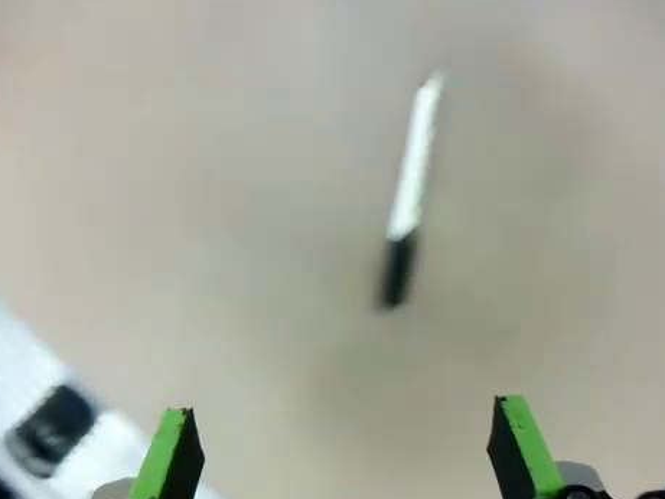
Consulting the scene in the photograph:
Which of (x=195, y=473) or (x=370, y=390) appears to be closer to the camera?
(x=195, y=473)

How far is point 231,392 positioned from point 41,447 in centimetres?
34.1

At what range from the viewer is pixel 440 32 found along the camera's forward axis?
274mm

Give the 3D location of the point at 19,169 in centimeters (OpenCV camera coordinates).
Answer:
(-23.9, -6.5, 35.0)

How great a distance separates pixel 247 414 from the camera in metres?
0.386

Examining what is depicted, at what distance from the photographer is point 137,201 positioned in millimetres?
342

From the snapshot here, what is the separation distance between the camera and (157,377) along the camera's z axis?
0.389 m

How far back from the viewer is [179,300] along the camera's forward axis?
0.362 meters

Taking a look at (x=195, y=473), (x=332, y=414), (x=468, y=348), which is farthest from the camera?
(x=332, y=414)

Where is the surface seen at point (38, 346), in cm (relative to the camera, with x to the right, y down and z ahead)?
(-37.8, 12.1, 59.3)

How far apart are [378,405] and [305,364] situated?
6.1 cm

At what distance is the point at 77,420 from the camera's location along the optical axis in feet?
1.903

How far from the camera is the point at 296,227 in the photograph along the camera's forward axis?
1.078 ft

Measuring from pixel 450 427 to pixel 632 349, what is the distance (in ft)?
0.467

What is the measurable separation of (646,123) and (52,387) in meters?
0.699

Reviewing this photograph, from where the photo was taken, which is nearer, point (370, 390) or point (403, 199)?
point (403, 199)

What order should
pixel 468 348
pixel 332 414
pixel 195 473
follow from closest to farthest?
pixel 195 473
pixel 468 348
pixel 332 414

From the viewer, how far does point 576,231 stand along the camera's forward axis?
29.8 cm

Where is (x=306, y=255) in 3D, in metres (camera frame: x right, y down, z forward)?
(-0.016, 0.004, 0.334)

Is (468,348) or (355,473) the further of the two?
(355,473)

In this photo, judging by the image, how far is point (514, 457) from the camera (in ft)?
0.363

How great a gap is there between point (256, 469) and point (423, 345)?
18.2 centimetres

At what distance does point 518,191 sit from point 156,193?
23.1cm
